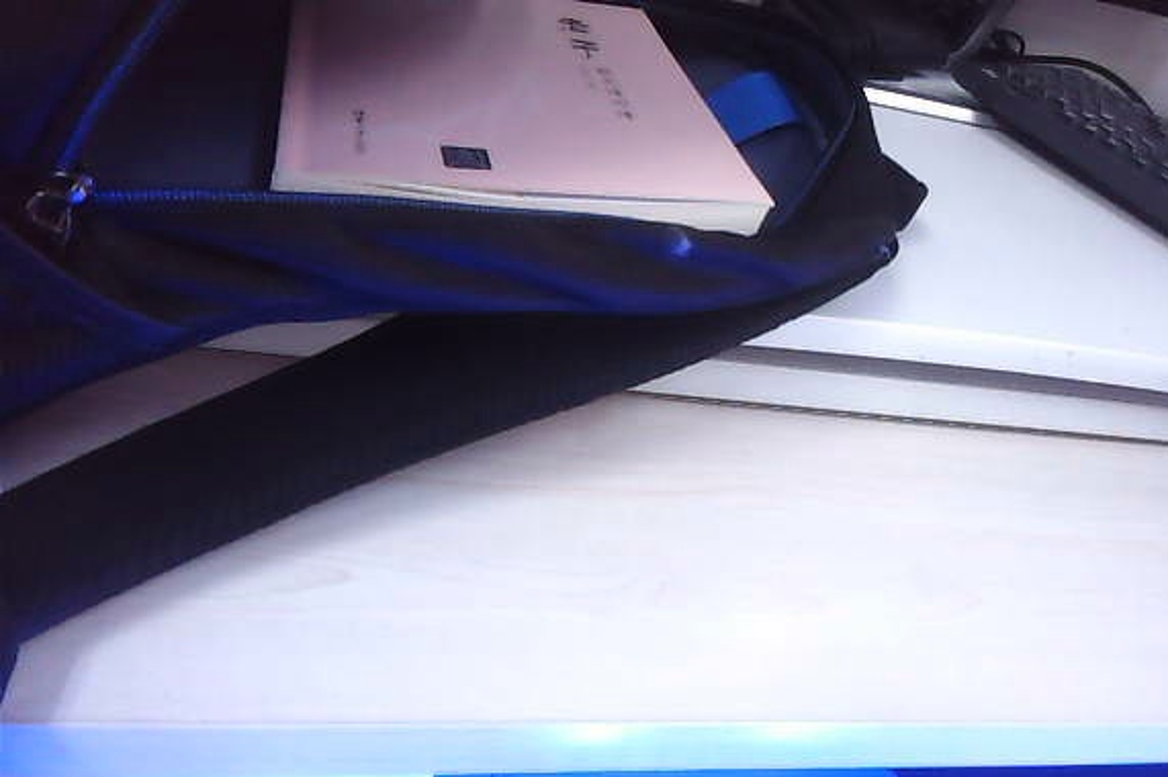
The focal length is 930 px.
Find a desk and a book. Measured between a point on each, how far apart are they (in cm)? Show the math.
Desk: pixel (676, 593), depth ≈ 31.5 cm
Book: pixel (502, 105), depth ≈ 33.7 cm
Difference in the image plane ≈ 18.6 cm
Depth difference = 33.7 - 31.5 = 2.2 cm
Straight-line distance = √(difference in the image plane² + depth difference²) = √(18.6² + 2.2²) = 18.7 cm
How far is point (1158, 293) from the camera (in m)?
0.482
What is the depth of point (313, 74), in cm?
32.4
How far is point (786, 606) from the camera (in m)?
0.325
